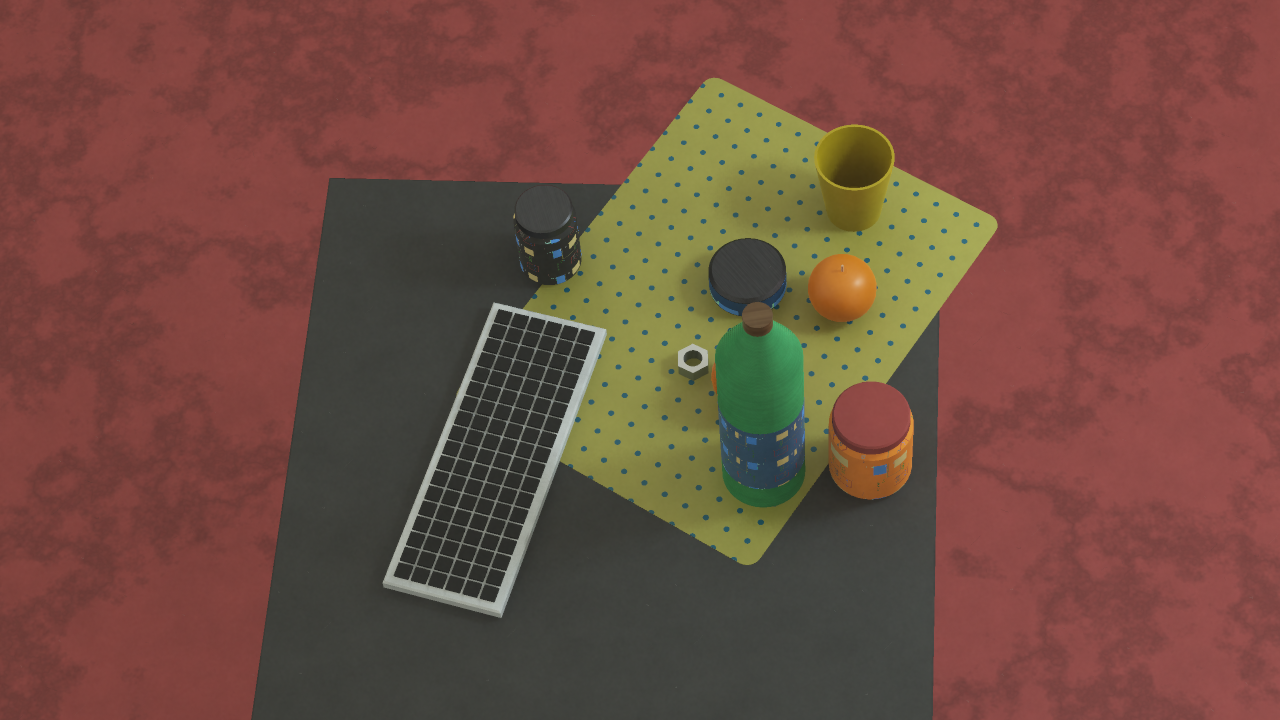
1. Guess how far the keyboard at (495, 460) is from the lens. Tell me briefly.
The estimated depth of the keyboard at (495, 460) from the camera is 10.4 feet.
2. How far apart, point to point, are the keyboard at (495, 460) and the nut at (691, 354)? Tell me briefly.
The distance of the keyboard at (495, 460) from the nut at (691, 354) is about 0.8 feet.
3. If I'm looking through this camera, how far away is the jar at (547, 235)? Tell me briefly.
Relative to the camera, the jar at (547, 235) sits at a depth of 10.6 feet.
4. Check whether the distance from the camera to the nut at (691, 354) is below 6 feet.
no
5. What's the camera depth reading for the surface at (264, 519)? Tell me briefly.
The distance from the camera to the surface at (264, 519) is 13.7 feet.
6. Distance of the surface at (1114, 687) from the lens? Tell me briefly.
Seen from the camera, the surface at (1114, 687) lies at a depth of 13.1 feet.
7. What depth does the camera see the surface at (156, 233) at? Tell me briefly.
In this image, the depth of the surface at (156, 233) is roughly 14.6 feet.
